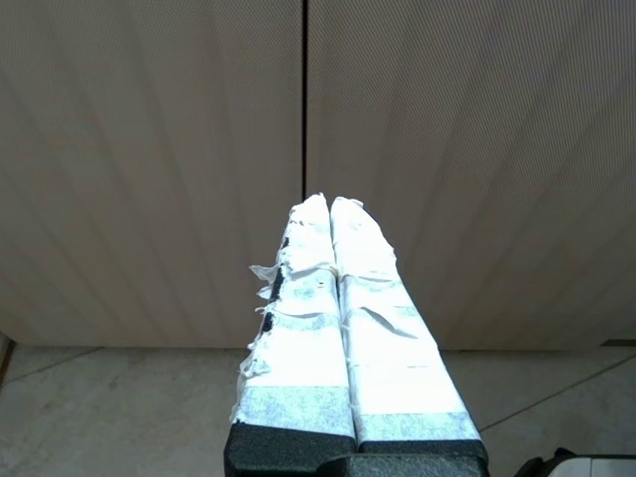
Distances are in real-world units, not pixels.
Can you estimate how far the spot at pixel <566, 132> is from the spot at pixel <69, 79>? Roughly is fine.
=> 337 millimetres
What depth does the camera see the spot at pixel <403, 152> at? Roughly is fine.
=> 366 millimetres
What's the depth to the spot at pixel <31, 299>? Roughly is fine.
=> 577 millimetres
